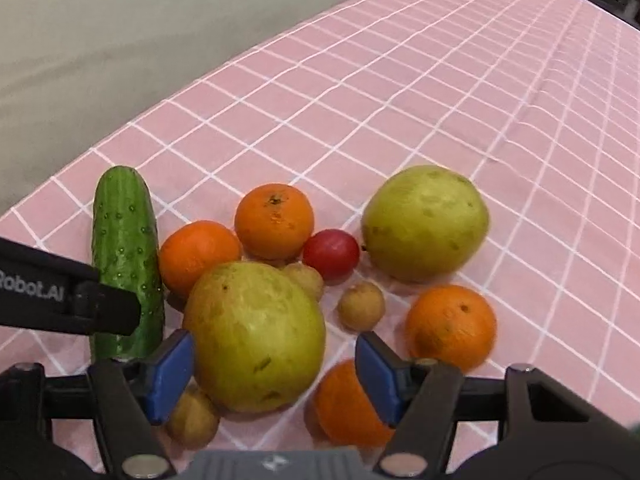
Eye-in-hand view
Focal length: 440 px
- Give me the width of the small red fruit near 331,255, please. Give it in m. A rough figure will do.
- roughly 0.03 meters
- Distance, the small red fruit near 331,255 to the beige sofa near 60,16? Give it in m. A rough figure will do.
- My estimate is 0.48 meters.
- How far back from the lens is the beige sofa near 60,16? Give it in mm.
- 460 millimeters.
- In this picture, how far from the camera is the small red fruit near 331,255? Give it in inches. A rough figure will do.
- Approximately 9 inches.
